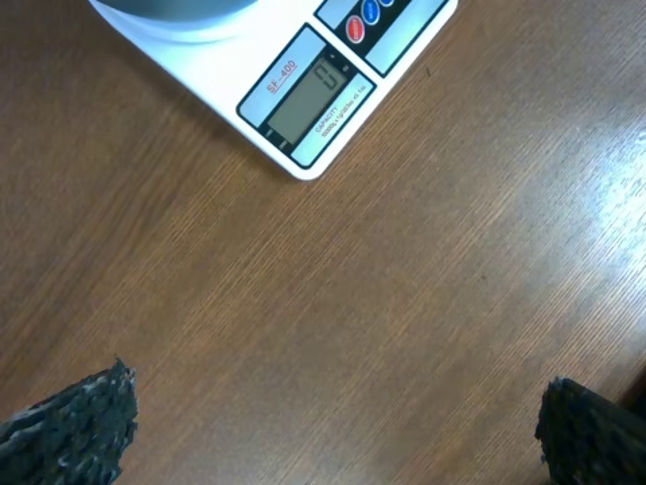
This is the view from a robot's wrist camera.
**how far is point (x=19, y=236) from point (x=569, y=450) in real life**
12.4 inches

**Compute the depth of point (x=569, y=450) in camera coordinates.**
3.4 inches

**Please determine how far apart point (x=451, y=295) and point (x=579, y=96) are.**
6.2 inches

